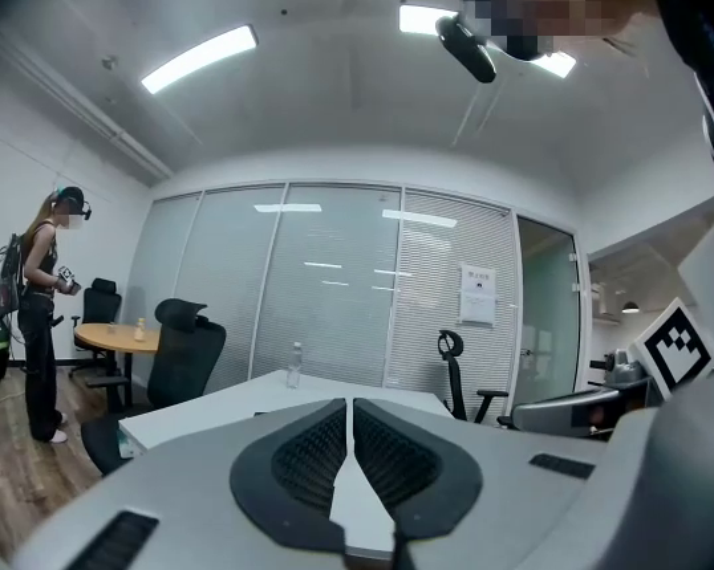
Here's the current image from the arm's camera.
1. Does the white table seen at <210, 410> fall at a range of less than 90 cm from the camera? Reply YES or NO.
YES
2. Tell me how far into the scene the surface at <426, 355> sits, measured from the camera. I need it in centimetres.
141.1 cm
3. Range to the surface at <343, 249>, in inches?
63.8 in
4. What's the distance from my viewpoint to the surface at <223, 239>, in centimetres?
171.7 cm
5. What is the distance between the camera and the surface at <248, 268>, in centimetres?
163.0 cm
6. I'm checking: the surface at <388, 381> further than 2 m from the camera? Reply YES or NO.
NO
